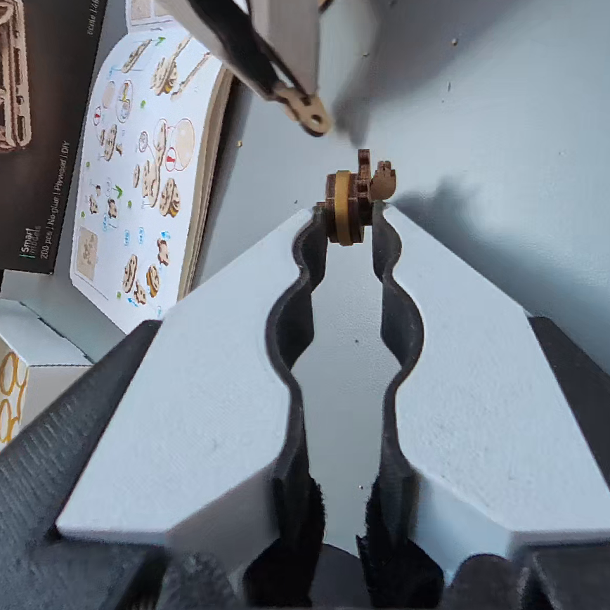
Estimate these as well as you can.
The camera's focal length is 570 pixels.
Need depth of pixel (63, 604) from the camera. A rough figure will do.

6 centimetres

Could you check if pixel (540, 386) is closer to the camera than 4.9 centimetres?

no

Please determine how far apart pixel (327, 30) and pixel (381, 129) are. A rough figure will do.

5 centimetres

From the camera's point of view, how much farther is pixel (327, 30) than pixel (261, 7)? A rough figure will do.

4 centimetres

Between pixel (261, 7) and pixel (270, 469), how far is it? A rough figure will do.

13 centimetres

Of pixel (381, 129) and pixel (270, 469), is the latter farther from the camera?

no

